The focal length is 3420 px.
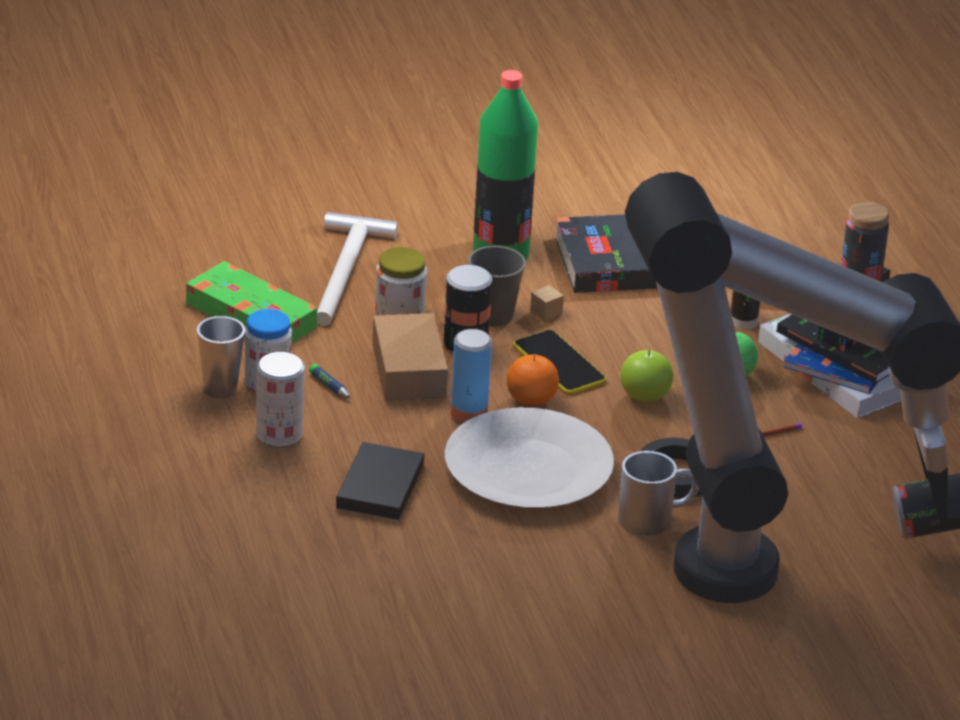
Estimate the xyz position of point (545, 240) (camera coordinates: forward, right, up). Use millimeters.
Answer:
(5273, 101, 184)

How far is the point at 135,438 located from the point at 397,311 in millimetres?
473

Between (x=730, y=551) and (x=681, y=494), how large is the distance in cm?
21.8

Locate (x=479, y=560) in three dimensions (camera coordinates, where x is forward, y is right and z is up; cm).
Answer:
(459.9, -0.1, -27.0)

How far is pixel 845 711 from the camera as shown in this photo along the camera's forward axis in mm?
4375

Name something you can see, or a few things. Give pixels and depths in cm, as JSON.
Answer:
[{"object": "cup", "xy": [503, 279], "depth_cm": 500.9}]

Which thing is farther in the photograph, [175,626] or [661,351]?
[661,351]

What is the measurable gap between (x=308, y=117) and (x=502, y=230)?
1.743ft

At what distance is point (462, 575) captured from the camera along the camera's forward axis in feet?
14.994

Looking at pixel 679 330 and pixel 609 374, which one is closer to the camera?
pixel 679 330

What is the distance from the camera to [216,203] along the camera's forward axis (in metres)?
5.316

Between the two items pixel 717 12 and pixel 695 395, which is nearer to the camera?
pixel 695 395

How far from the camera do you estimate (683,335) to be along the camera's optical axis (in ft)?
14.186

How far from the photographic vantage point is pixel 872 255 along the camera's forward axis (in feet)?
16.043

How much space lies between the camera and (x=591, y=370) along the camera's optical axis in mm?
4971

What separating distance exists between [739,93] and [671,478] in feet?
4.028

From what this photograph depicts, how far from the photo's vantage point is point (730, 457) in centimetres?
444.1

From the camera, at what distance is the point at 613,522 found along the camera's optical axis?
4.684 m
